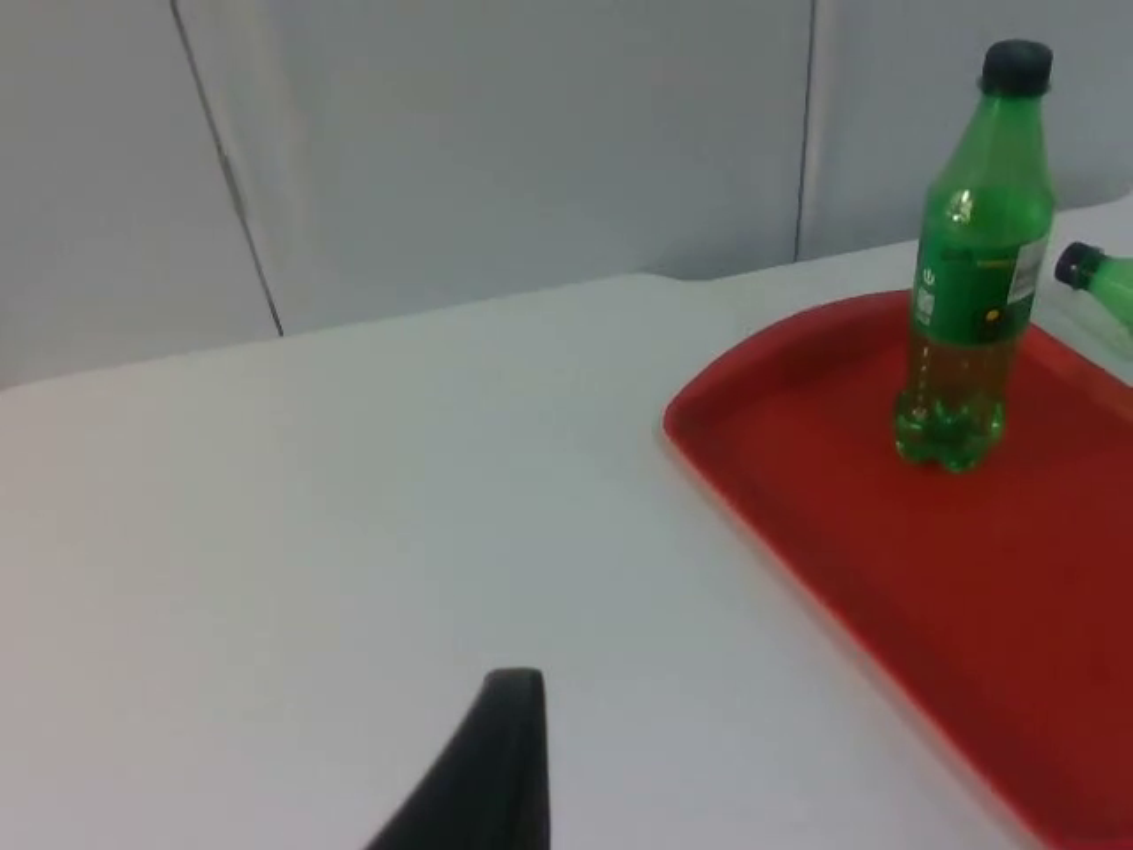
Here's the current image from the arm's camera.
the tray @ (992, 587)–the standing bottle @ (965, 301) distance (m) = 0.15
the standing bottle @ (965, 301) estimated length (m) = 0.24
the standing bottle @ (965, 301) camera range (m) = 0.55
